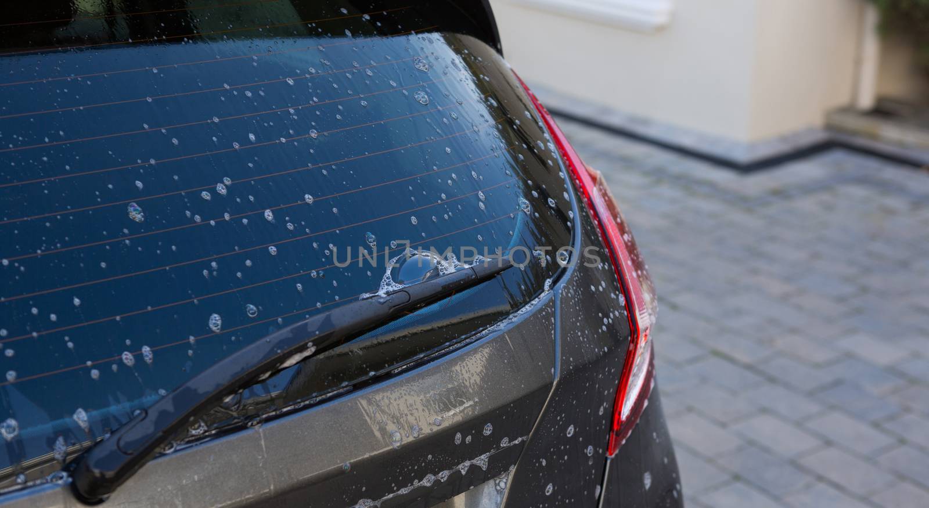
Operator: how long the red taillight lens at pixel (628, 280) in real life
Round it. Write numbers in words.
Robot: sixty-three centimetres
Operator: Which has the lower depth value, the grey paving brick at pixel (848, 471) or the red taillight lens at pixel (628, 280)?
Robot: the red taillight lens
